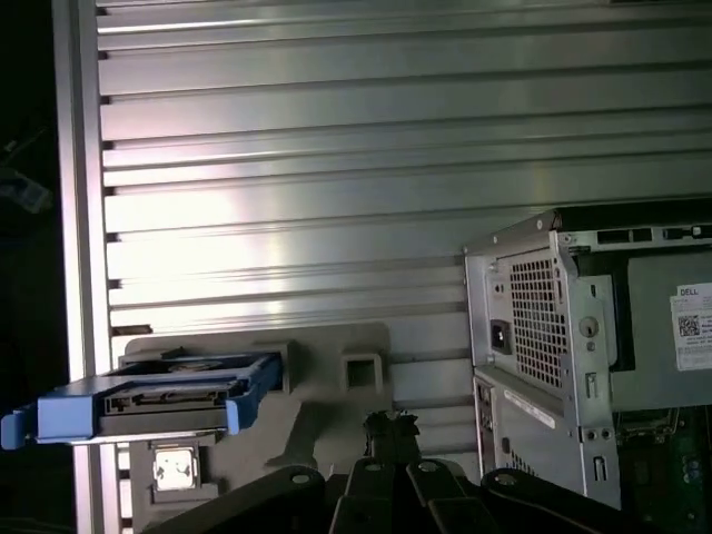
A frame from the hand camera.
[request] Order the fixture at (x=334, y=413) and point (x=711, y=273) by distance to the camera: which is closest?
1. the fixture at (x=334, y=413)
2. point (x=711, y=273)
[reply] 2. point (x=711, y=273)
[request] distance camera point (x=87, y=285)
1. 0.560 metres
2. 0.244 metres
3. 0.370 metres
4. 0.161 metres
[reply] 3. 0.370 metres
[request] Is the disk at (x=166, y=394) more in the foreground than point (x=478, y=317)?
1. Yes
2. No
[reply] 1. Yes
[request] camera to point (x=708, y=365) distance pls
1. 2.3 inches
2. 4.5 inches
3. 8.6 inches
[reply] 3. 8.6 inches
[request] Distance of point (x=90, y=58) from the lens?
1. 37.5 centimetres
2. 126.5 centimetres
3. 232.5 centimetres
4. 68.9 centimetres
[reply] 1. 37.5 centimetres
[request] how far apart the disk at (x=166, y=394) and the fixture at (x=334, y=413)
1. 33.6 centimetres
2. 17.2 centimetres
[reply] 2. 17.2 centimetres
